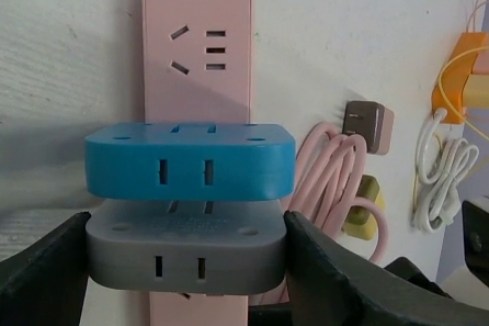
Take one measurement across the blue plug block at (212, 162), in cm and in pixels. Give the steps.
True size ≈ 6.0 cm
Edge pixels: (84, 162), (294, 162)
Size in pixels = 294 - 84 = 210 px
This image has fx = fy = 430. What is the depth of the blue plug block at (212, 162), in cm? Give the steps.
Distance = focal length · true size / size in pixels = 430 · 6.0 / 210 = 12.3 cm
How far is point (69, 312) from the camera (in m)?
0.115
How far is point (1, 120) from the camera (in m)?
0.147
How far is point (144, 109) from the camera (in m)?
0.192
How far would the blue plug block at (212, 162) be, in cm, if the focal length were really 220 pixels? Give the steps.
Distance = focal length · true size / size in pixels = 220 · 6.0 / 210 = 6.3 cm
